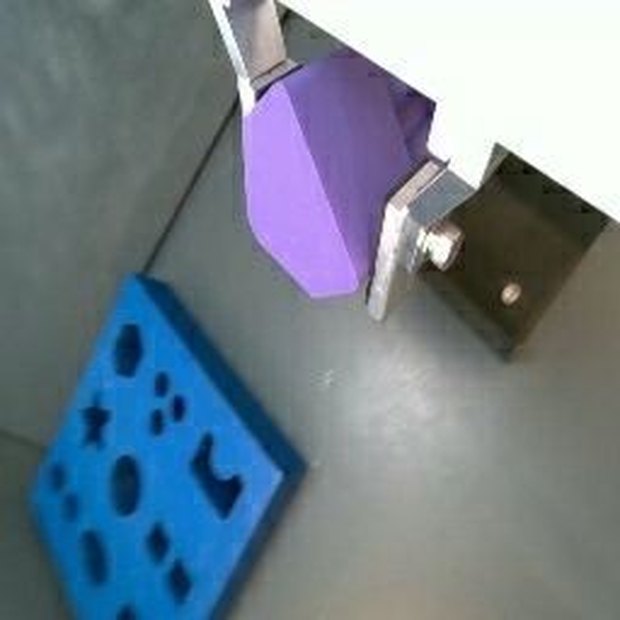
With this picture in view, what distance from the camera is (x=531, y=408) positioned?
0.267 m

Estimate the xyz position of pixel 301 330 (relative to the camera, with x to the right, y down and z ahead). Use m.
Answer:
(-0.001, 0.013, 0.353)

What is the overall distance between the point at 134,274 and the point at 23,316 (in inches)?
6.17

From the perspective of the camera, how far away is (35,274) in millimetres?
418

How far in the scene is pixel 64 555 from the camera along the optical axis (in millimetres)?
385

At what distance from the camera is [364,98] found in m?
0.137

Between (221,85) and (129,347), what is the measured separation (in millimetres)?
230

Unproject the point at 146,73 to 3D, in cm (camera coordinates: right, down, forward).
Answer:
(-15.9, -18.2, 38.2)

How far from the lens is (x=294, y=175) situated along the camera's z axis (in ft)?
0.436

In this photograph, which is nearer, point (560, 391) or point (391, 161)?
point (391, 161)

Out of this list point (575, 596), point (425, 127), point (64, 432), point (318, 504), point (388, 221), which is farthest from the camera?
point (64, 432)

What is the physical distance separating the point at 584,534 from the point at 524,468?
0.142ft

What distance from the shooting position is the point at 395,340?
0.314 metres

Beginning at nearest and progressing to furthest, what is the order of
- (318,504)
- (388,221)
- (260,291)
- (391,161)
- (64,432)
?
(388,221) < (391,161) < (318,504) < (260,291) < (64,432)

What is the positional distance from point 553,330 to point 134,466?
39.2cm

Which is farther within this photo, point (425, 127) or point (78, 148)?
point (78, 148)

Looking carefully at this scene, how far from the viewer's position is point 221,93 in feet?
1.318

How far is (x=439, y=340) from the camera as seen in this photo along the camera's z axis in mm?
299

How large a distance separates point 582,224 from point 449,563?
0.662 feet

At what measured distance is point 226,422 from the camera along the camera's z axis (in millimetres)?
317

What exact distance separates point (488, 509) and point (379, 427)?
3.52 inches

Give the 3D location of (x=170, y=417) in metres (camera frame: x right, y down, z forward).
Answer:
(-0.120, 0.072, 0.344)

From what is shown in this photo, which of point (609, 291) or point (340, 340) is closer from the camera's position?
point (609, 291)
